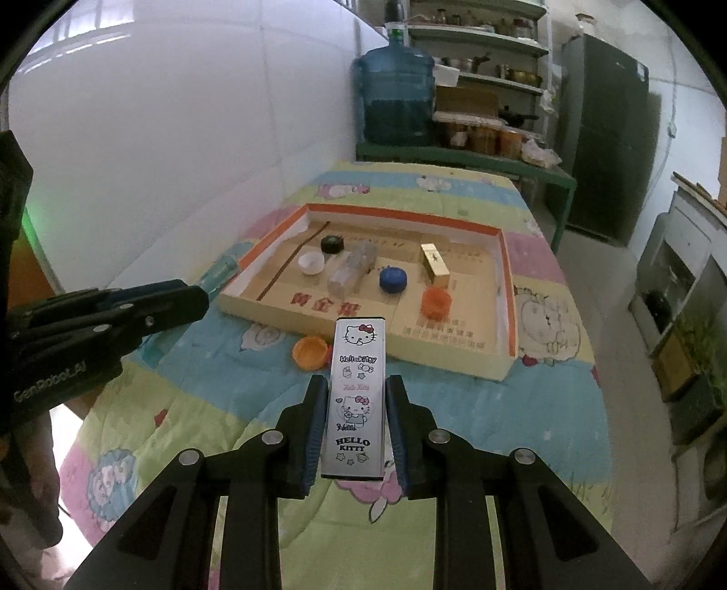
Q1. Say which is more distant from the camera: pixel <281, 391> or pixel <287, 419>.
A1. pixel <281, 391>

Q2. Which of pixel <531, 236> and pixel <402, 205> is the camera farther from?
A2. pixel <402, 205>

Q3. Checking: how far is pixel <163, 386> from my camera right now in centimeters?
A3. ~21.9 cm

